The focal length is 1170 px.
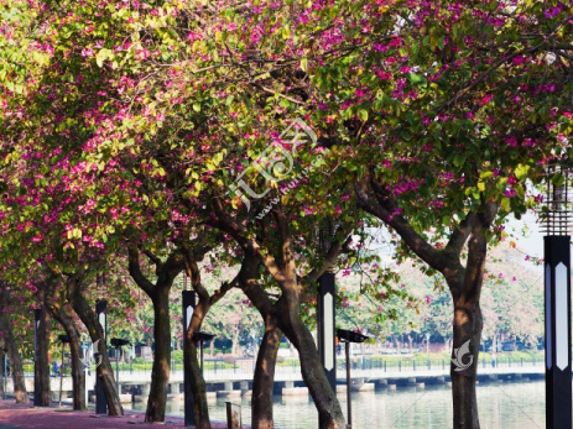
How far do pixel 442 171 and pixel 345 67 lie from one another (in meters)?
1.89

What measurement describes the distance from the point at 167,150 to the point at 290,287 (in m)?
4.18

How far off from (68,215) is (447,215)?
6581mm

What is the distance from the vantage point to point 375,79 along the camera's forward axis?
12.5 metres

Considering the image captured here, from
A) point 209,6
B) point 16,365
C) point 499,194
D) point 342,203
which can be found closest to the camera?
point 499,194

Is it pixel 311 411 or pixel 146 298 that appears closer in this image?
pixel 146 298

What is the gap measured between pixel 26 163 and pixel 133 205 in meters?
3.38

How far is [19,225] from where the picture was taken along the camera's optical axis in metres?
22.4

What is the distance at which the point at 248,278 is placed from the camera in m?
23.6

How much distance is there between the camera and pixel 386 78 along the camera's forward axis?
13.0m

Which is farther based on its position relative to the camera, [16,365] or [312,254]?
[16,365]

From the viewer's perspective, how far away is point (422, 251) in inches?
721

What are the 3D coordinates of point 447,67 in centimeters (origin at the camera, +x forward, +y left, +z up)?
(1318, -182, 167)

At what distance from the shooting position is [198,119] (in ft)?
61.0

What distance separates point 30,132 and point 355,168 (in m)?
7.12

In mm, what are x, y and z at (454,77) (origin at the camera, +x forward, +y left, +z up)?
(12503, -1811, 1478)

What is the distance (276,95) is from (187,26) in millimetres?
2144

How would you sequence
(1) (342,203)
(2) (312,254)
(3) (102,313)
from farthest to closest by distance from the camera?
(3) (102,313), (2) (312,254), (1) (342,203)

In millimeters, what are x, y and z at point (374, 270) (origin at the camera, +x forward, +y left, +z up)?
(25504, -1916, -1211)

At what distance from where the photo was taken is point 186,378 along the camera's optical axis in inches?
1192

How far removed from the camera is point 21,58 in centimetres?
1336

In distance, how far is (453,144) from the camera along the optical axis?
12430 millimetres
